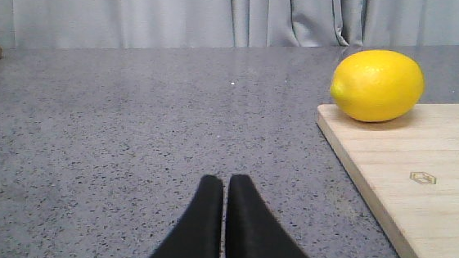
How far am I from the lemon, measured at the fingertips?
Answer:
0.260 m
